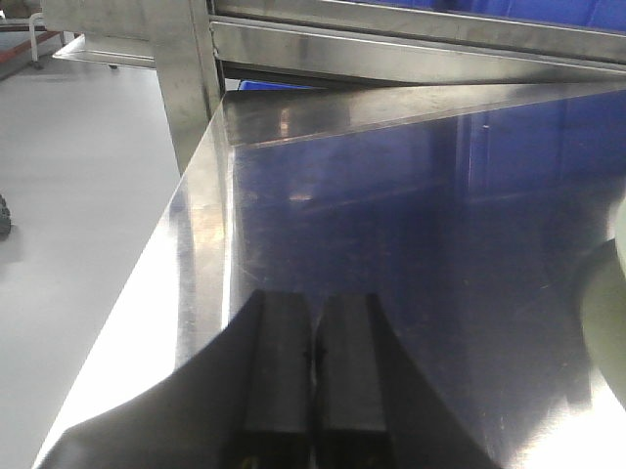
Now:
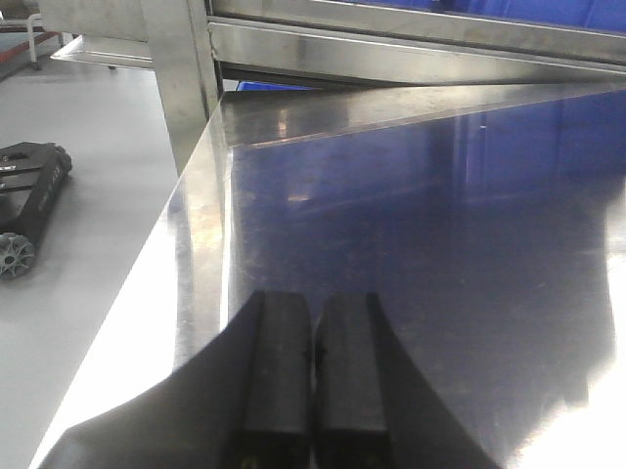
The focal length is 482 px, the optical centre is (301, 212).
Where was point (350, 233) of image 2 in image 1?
[353, 233]
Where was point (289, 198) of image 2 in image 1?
[291, 198]
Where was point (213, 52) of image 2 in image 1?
[215, 51]
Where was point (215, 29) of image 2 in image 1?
[217, 28]
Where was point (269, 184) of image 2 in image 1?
[271, 184]
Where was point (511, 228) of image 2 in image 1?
[515, 229]
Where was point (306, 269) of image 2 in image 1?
[308, 270]
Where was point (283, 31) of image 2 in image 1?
[285, 30]
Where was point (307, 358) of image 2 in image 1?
on the gripper
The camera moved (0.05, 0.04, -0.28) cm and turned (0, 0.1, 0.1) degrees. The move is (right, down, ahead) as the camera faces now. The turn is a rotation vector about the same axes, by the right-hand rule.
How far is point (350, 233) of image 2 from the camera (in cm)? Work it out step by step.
Match in image 1: (353, 233)
Lens distortion: small
Without the rotation = (353, 233) rotated by (0, -0.1, -0.1) degrees = (352, 233)
Parallax in x = 352 - 350 = 2 px, too small to triangulate
Depth ~ 32.5 cm
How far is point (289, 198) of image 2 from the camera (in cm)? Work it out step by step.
Match in image 1: (291, 198)
Lens distortion: small
Without the rotation = (291, 198) rotated by (0, -0.1, -0.1) degrees = (290, 198)
Parallax in x = 290 - 289 = 1 px, too small to triangulate
Depth ~ 36.2 cm
